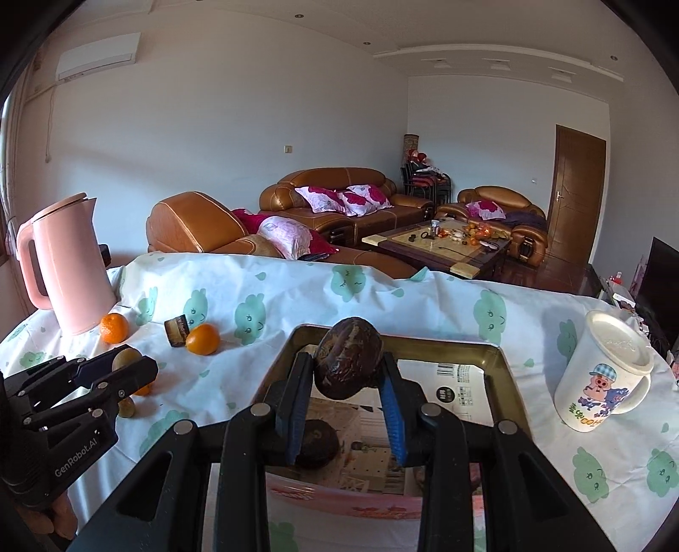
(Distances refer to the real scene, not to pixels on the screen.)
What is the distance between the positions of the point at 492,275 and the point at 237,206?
2390 mm

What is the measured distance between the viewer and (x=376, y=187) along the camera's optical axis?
3.075 metres

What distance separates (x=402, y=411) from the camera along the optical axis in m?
0.078

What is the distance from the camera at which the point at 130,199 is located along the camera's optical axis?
153.9 centimetres

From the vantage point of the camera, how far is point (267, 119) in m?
2.201

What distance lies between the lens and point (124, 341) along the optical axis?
0.869 feet

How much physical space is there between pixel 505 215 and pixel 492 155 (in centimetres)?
120.3

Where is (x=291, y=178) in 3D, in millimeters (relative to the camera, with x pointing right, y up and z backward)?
(-539, 1214, -2554)

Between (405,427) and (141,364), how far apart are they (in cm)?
15.9

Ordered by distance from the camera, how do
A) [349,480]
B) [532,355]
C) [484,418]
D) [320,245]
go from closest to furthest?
[349,480] → [484,418] → [532,355] → [320,245]

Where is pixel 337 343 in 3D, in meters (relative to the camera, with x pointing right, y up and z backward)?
(-0.002, -0.021, -0.106)

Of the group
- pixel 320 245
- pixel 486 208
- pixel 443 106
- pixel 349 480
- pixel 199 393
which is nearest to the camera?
pixel 349 480

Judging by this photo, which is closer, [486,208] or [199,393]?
[199,393]

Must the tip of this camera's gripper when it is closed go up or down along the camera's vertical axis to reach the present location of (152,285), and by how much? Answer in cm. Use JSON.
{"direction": "up", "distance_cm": 4.7}

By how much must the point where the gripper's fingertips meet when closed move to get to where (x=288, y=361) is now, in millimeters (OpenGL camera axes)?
(-48, -23, -90)

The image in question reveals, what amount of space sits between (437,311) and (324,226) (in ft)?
6.131

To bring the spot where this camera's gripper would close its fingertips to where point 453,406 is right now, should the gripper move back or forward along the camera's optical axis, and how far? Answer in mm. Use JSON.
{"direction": "forward", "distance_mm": 78}

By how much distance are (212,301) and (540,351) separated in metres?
0.416

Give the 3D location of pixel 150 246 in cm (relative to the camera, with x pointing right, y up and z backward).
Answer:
(-148.4, 35.4, -159.9)

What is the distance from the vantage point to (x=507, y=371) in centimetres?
18.6

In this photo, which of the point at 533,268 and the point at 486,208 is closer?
the point at 533,268

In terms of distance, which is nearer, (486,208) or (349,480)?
(349,480)

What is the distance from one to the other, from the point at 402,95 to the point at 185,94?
360.1 cm

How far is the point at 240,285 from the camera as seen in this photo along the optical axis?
31.4 centimetres

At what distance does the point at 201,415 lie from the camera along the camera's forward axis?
19.0 centimetres

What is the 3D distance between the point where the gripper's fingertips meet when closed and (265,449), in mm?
69

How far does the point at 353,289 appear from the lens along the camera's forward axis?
11.53 inches
